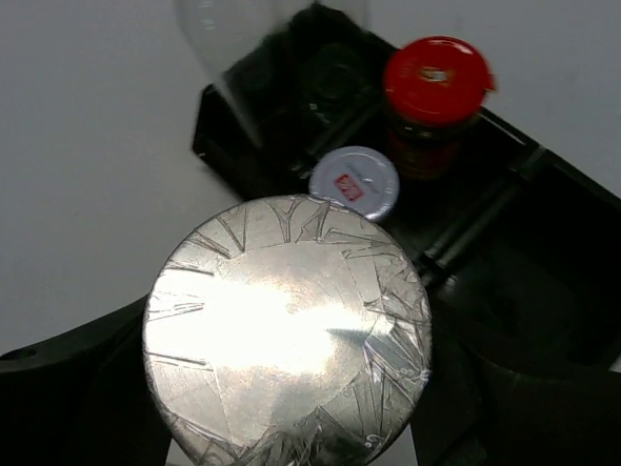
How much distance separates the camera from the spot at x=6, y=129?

I'd estimate 47.8 cm.

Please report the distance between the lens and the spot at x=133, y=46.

The depth is 49.1 cm.

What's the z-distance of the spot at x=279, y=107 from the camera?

Around 29.6 cm.

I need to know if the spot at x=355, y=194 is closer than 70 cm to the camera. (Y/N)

Y

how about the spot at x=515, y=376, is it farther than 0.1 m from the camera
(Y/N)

N

